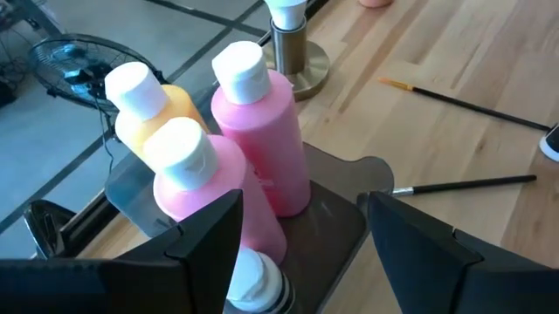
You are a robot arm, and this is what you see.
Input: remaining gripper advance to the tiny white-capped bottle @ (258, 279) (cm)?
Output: 1.8 cm
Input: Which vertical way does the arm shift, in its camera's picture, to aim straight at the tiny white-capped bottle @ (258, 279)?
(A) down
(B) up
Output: (A)
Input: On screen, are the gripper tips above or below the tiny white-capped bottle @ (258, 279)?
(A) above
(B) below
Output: (A)
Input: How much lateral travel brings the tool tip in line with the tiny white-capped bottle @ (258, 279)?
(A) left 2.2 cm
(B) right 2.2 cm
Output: (A)
